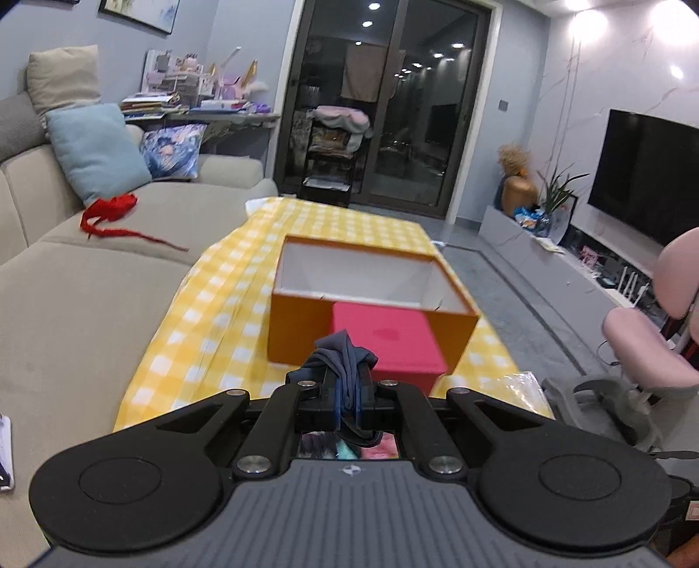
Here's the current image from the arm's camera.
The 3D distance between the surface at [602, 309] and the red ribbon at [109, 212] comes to 2.13 meters.
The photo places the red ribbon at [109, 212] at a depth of 0.71 meters.
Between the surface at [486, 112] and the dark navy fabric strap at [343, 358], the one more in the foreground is the dark navy fabric strap at [343, 358].
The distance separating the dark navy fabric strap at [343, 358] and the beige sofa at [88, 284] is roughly 0.65 meters.
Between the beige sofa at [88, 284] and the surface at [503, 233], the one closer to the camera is the beige sofa at [88, 284].
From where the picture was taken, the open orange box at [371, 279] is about 0.63 meters away.
